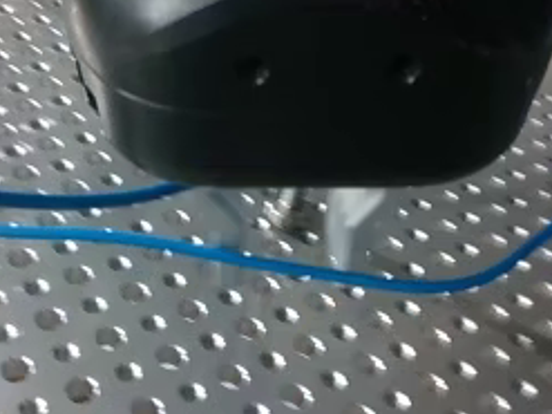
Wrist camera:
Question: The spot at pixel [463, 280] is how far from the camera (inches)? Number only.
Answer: 9.9

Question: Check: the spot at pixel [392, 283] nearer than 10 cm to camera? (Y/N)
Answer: N

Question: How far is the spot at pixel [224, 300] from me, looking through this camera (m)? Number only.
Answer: 0.228

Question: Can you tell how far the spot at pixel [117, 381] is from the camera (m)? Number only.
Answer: 0.194

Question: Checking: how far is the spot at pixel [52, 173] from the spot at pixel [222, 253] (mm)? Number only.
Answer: 74

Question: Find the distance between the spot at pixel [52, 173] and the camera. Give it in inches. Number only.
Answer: 10.0

